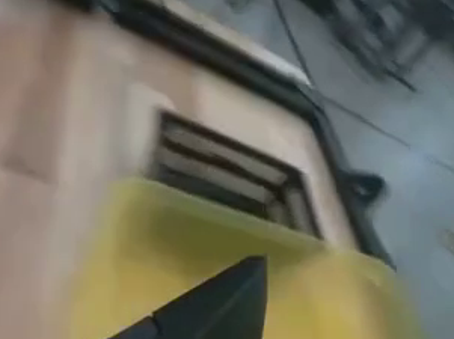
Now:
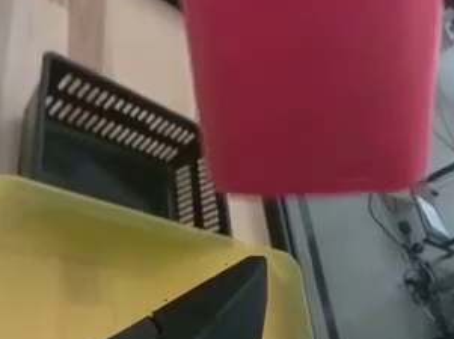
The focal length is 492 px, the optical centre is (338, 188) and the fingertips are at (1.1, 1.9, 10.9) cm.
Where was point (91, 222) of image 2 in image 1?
[204, 223]
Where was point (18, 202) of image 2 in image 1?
[146, 203]
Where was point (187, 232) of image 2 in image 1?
[285, 233]
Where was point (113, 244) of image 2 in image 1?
[222, 249]
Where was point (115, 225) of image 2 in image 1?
[223, 228]
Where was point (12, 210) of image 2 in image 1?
[142, 210]
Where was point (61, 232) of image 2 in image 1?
[180, 240]
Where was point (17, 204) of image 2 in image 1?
[145, 205]
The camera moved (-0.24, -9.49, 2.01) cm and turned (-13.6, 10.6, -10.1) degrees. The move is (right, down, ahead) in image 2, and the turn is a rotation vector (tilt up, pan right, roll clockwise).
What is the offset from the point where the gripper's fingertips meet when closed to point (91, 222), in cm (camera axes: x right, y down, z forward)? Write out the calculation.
Same point in image 1: (204, 223)
Lens distortion: small
Corrected for the turn = (204, 223) rotated by (13.6, -10.6, 10.1) degrees = (103, 69)
Parallax in y = 69 - 222 = -153 px
Pixels from centre = 69 - 188 = -119 px
Depth = (focal length * move down - pixels from centre * move ahead) / parallax = (492 * (-9.49) - (-119) * 2.01) / (-153) = (-4669.08 - (-239.19)) / (-153) = -4429.89 / (-153) = 29.0 cm
Right of the camera = (x - centre x) * depth / focal length = (91 - 338) * 29.0 / 492 = -14.6 cm
Down from the camera = (y - centre y) * depth / focal length = (222 - 188) * 29.0 / 492 = 2.0 cm
From the fingertips = (right, down, depth) - fingertips = (-14.6, 2.0, 29.0) - (1.1, 1.9, 10.9) = (-15.7, 0.1, 18.1) cm
Would closing now pinch that exact spot? no
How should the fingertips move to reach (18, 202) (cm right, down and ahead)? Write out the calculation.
Same point in image 1: (146, 203)
Lens distortion: small
Corrected for the turn = (146, 203) rotated by (13.6, -10.6, 10.1) degrees = (35, 33)
Parallax in y = 33 - 202 = -169 px
Pixels from centre = 33 - 188 = -155 px
Depth = (focal length * move down - pixels from centre * move ahead) / parallax = (492 * (-9.49) - (-155) * 2.01) / (-169) = (-4669.08 - (-311.55)) / (-169) = -4357.53 / (-169) = 25.8 cm
Right of the camera: about -17.0 cm
Down from the camera: about 0.7 cm
From the fingertips = (right, down, depth) - fingertips = (-17.0, 0.7, 25.8) - (1.1, 1.9, 10.9) = (-18.1, -1.2, 14.9) cm
Would closing now pinch that exact spot? no
